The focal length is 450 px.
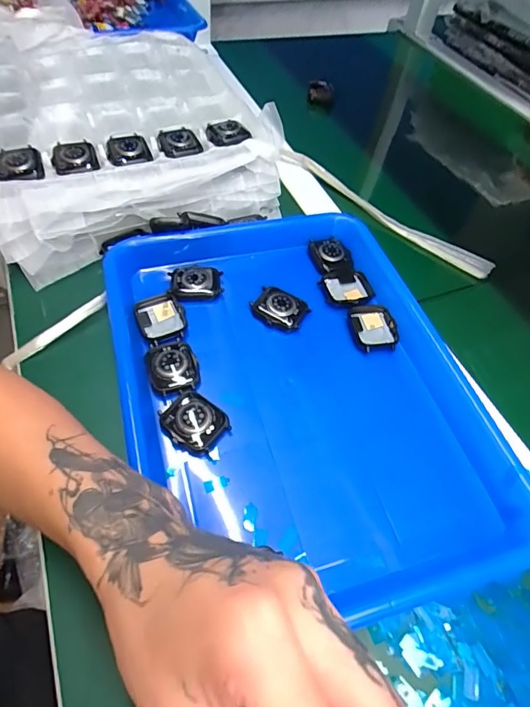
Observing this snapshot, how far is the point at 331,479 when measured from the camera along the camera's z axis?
32.1cm

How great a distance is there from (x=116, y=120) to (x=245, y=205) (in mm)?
166

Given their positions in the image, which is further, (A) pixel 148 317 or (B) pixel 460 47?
(B) pixel 460 47

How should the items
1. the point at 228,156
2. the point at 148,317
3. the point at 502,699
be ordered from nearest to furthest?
the point at 502,699
the point at 148,317
the point at 228,156

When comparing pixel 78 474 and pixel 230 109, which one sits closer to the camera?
pixel 78 474

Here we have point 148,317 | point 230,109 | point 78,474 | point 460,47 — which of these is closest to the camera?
point 78,474

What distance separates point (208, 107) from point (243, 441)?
0.369 metres

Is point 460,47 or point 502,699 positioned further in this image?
point 460,47

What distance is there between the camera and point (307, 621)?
0.152m

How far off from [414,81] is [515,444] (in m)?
0.818

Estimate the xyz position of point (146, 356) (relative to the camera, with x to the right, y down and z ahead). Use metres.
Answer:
(-0.094, 0.002, 0.354)

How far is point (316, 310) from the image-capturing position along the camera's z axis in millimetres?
395

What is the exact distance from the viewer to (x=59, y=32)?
1.731 ft

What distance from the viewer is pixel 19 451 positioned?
0.755 ft

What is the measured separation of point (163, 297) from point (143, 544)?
0.778 ft

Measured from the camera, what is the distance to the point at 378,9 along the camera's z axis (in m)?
1.295

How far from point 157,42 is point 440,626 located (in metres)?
0.642

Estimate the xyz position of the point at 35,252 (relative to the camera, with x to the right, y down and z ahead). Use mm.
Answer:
(-201, -89, 387)

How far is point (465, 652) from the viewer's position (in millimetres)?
265

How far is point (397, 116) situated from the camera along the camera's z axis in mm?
918

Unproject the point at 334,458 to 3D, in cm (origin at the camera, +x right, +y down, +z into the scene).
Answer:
(5.1, 7.7, 33.0)

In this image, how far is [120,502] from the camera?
208mm

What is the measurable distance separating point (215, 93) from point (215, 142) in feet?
0.320
